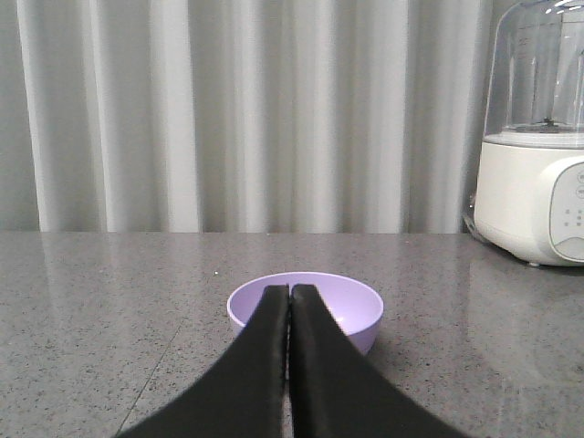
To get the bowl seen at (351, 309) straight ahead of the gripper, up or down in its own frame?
down

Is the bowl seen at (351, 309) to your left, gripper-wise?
no

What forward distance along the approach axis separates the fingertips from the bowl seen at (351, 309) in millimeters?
259 mm

